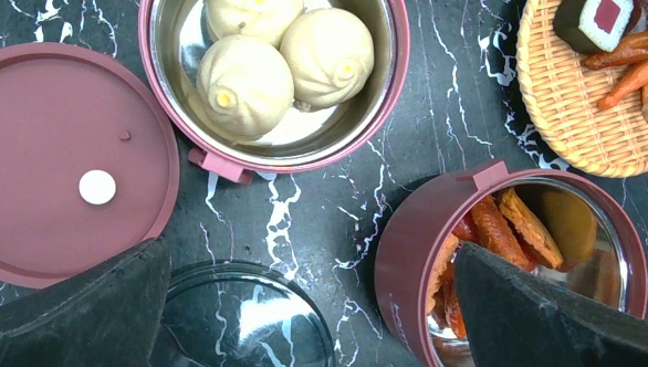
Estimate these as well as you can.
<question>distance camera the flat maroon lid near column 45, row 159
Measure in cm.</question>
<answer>28.5 cm.</answer>
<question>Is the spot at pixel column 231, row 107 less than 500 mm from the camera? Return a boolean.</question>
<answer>True</answer>
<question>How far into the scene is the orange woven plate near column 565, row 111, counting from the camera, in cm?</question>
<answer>35.7 cm.</answer>
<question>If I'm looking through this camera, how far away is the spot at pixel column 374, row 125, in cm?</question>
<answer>27.1 cm.</answer>
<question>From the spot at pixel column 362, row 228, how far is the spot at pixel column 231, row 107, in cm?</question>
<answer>13.0 cm.</answer>
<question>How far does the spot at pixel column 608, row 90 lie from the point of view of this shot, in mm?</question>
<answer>373 mm.</answer>
